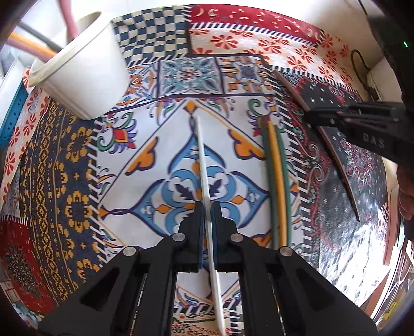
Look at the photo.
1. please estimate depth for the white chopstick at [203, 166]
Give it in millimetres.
I'd say 135 mm.
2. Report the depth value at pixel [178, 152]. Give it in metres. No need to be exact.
I'd estimate 0.14 m.
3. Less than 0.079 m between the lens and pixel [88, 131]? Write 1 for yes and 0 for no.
0
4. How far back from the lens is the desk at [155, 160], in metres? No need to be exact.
I'd say 0.13 m.
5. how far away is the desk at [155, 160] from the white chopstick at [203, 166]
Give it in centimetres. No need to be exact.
About 4 cm apart.
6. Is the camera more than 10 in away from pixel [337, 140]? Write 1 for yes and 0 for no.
0
